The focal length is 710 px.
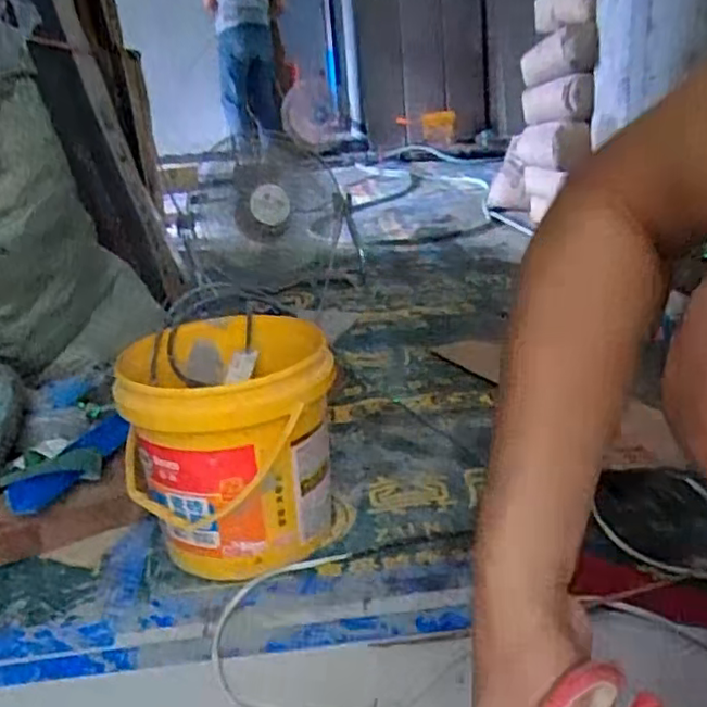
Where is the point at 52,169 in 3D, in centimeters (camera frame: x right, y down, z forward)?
(-41.7, -25.4, 98.2)

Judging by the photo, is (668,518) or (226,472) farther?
(668,518)

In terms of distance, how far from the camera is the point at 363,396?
1.239 meters

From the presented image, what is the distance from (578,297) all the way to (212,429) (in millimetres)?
433

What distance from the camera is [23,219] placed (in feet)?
3.203

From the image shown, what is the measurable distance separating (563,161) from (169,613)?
6.247ft

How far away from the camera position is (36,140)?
3.097ft

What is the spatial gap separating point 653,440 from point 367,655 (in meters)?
0.401

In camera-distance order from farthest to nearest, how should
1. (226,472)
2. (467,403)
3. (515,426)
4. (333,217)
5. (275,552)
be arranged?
(333,217) → (467,403) → (275,552) → (226,472) → (515,426)

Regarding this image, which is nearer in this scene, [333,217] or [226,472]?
[226,472]

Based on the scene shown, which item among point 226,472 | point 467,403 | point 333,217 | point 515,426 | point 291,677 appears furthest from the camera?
point 333,217

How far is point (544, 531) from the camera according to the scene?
361 mm

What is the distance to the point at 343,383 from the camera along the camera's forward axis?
128.1cm

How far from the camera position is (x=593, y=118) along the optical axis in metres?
2.128

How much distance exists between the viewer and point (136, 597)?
0.792 metres

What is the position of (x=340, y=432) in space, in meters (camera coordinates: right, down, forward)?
(-0.021, 0.126, 1.122)

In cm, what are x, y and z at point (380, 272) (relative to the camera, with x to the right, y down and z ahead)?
(7.8, -23.3, 204.3)

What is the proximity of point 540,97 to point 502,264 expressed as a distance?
1.682 ft

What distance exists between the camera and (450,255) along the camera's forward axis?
221.3 centimetres

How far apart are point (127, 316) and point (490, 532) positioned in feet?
3.051

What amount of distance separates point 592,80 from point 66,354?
1713mm

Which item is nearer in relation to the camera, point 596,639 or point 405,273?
point 596,639

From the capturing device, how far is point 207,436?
72.2cm
